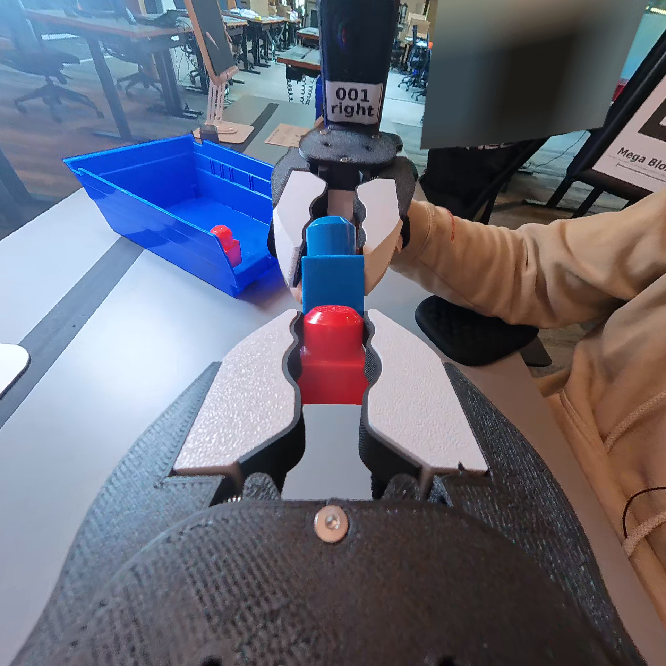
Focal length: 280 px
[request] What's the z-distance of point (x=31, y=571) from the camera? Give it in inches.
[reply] 7.6 in.
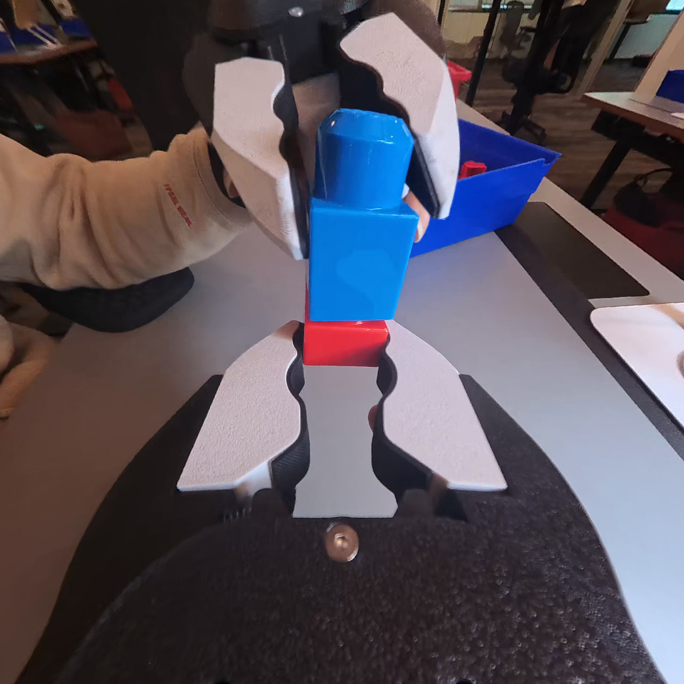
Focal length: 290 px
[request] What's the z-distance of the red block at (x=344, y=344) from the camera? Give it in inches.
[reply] 4.3 in.
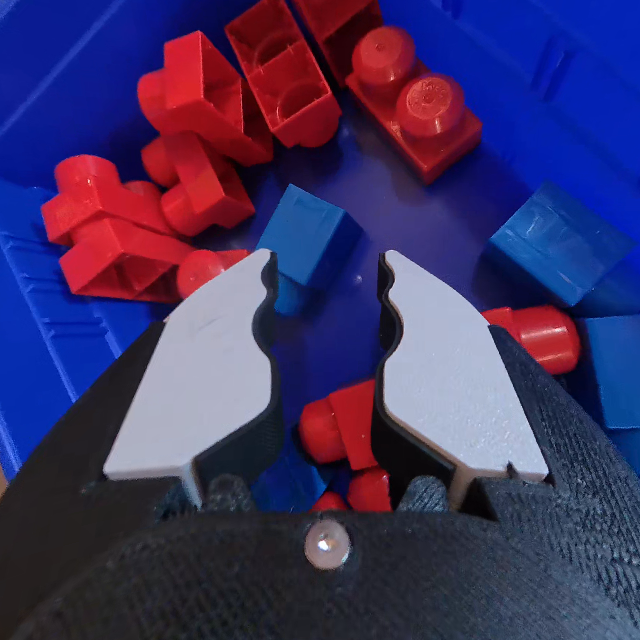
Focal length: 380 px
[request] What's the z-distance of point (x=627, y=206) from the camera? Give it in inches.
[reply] 4.8 in.
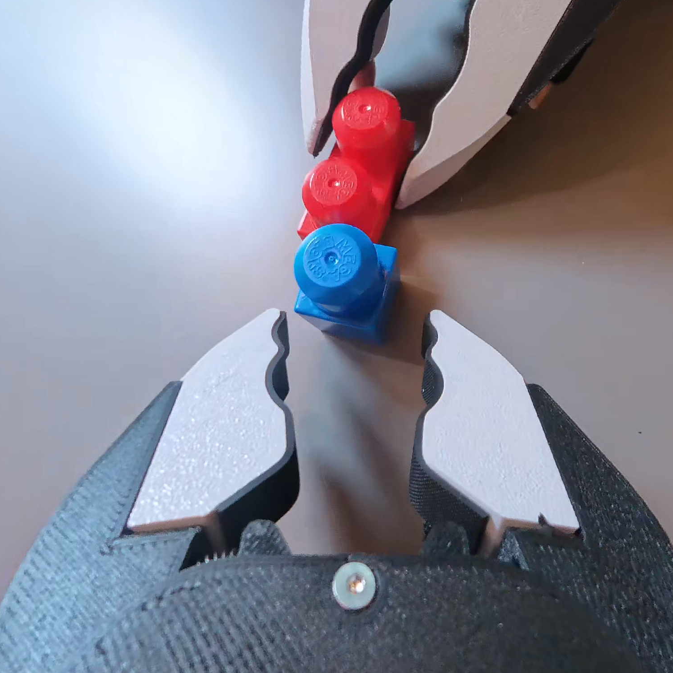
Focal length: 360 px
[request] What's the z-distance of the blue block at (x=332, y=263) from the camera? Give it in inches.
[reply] 4.3 in.
